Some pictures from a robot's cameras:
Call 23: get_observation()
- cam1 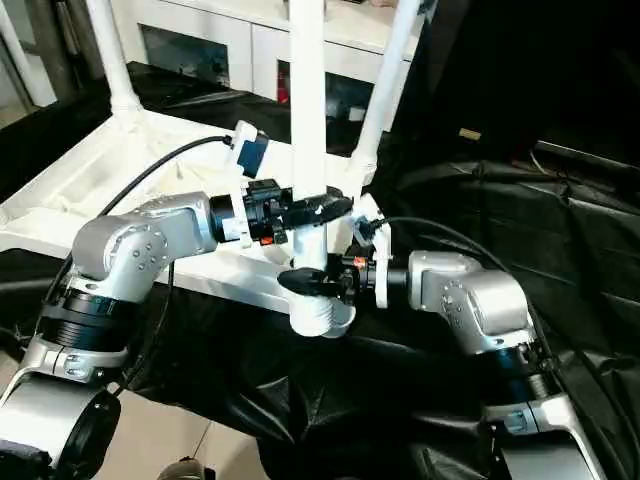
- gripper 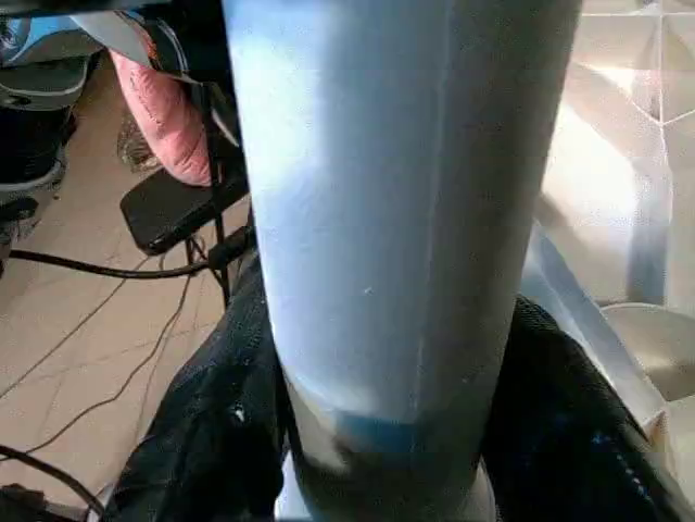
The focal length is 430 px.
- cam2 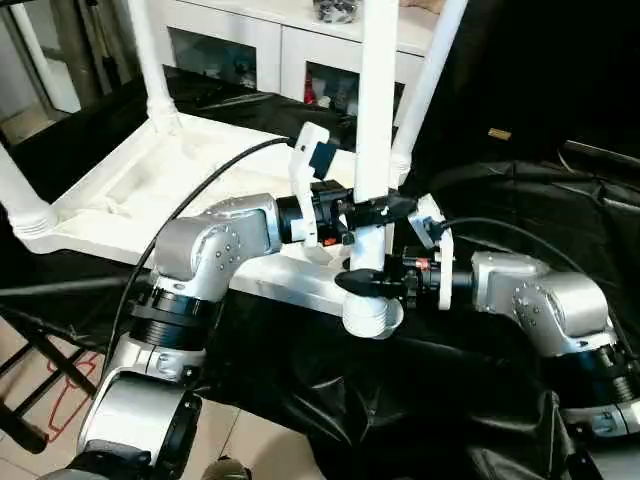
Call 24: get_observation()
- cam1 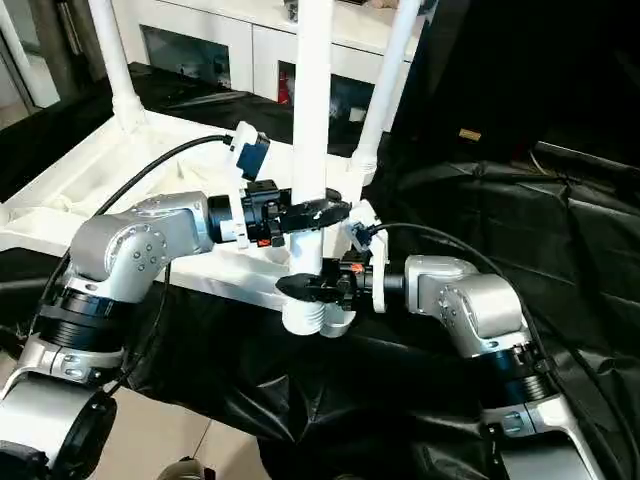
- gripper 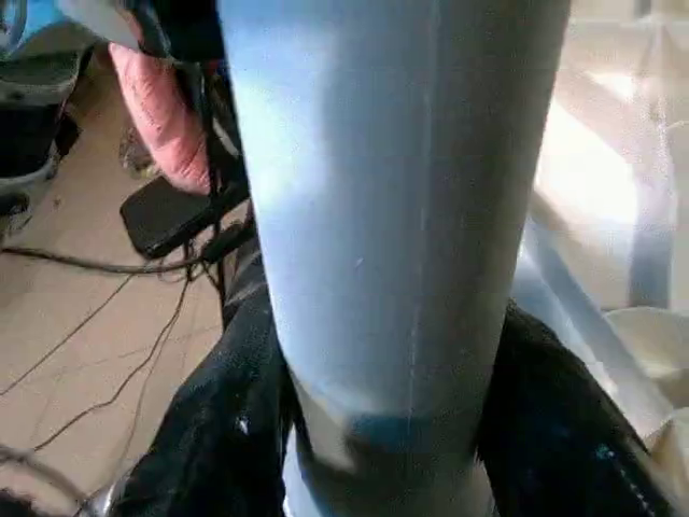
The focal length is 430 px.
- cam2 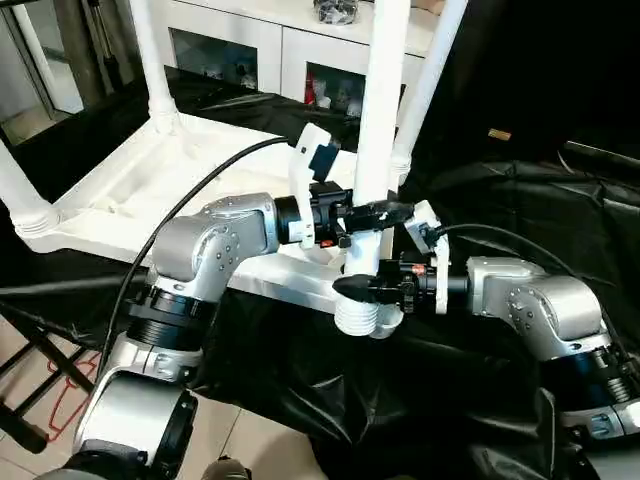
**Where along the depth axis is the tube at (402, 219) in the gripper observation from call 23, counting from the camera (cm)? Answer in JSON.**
{"estimate_cm": 4.9}

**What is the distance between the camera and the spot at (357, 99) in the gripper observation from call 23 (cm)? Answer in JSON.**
{"estimate_cm": 4.3}

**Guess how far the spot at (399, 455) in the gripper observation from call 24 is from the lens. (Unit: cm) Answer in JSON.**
{"estimate_cm": 7.3}

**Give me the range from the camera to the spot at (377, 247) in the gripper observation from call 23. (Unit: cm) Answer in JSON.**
{"estimate_cm": 5.1}

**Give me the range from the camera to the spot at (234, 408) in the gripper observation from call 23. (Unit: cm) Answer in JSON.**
{"estimate_cm": 6.4}

